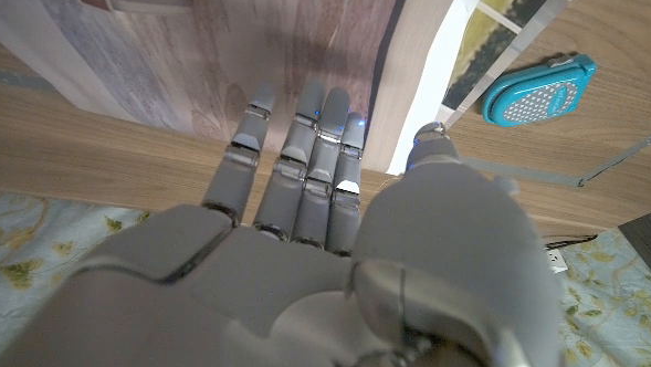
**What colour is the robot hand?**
The robot hand is grey.

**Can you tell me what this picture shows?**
A grey robotic hand with jointed fingers reaches over a wood-grain surface, with a teal object with a dotted pale panel off to the right and leaf-patterned fabric along the bottom.

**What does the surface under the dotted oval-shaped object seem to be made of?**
It seems to be made of wood, or something with a wood-grain finish.

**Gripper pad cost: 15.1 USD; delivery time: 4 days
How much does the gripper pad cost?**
The gripper pad costs 15.1 USD.

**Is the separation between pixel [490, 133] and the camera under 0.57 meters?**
Yes

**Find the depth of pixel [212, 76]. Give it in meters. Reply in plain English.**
The camera is 0.219 meters from pixel [212, 76].

